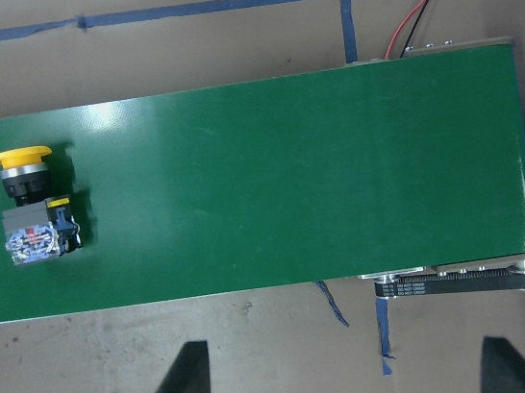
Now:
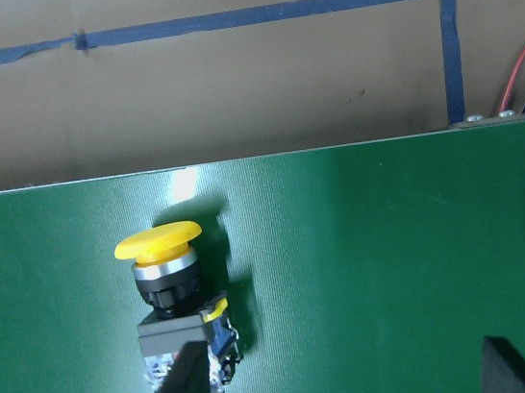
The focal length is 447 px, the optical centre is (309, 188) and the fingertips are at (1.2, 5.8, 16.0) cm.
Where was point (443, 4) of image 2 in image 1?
[342, 1]
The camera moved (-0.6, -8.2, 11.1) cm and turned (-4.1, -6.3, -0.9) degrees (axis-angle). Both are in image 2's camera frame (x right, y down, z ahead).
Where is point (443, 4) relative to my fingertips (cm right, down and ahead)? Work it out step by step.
Match in image 1: (342, 1)
Lens distortion: small
Without the rotation = (342, 1) rotated by (4.1, 6.3, 0.9) degrees = (397, -40)
Parallax in x = 397 - 443 = -46 px
Pixels from centre = 397 - 309 = 88 px
Depth = (focal length * move right - pixels from centre * move ahead) / parallax = (447 * (-0.6) - 88 * 11.1) / (-46) = (-268.2 - 976.8) / (-46) = -1245 / (-46) = 27.1 cm
Right of the camera = (x - centre x) * depth / focal length = (443 - 309) * 27.1 / 447 = 8.1 cm
Down from the camera = (y - centre y) * depth / focal length = (4 - 188) * 27.1 / 447 = -11.2 cm
From the fingertips = (right, down, depth) - fingertips = (8.1, -11.2, 27.1) - (1.2, 5.8, 16.0) = (6.9, -17.0, 11.1) cm
Between the fingers? no
